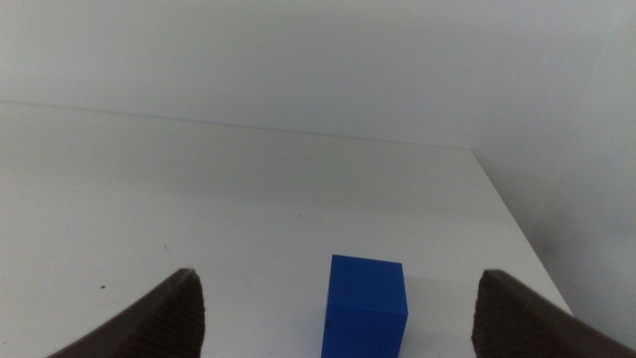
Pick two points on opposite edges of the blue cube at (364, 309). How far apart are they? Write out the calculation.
Physical size ≈ 4.6 cm
Endpoints: (327, 306), (406, 314)
Size in the image = √((406 - 327)² + (314 - 306)²) = 79 px
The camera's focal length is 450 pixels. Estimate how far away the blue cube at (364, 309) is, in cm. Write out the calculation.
Depth = focal length × physical size / size in the image = 450 × 4.6 / 79 = 26.2 cm
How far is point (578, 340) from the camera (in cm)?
8.1
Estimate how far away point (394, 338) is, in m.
0.270
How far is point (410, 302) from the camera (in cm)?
34.5
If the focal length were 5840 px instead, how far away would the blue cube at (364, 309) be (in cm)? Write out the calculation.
Depth = focal length × physical size / size in the image = 5840 × 4.6 / 79 = 340.1 cm
